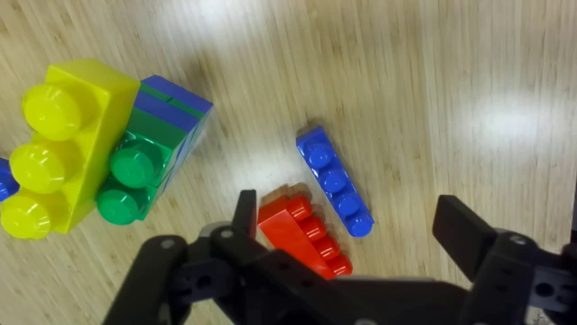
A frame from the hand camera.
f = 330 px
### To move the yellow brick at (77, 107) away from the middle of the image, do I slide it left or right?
left

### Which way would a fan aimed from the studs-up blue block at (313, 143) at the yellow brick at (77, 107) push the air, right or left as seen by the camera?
left

